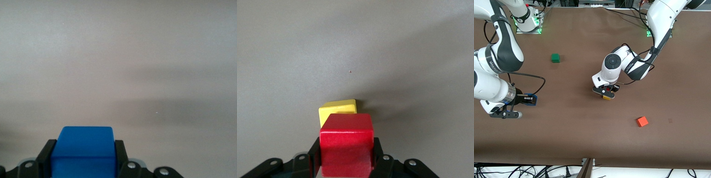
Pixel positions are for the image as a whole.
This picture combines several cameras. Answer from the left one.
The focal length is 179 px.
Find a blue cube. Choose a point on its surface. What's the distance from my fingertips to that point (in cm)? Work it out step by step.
Where the fingertips would meet: pixel (86, 150), depth ~ 16.4 cm
Blue cube: pixel (83, 160), depth ~ 13.0 cm
Ahead = object depth - fingertip depth = 13.0 - 16.4 = -3.4 cm
Right of the fingertips ~ 0.0 cm
Down from the fingertips ~ -0.5 cm
Distance = sqrt(ahead**2 + right**2 + down**2) = sqrt((-3.4)**2 + 0.0**2 + (-0.5)**2) = 3.4 cm
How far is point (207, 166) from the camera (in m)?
0.423
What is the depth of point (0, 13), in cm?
40.2
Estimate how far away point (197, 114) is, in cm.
40.2
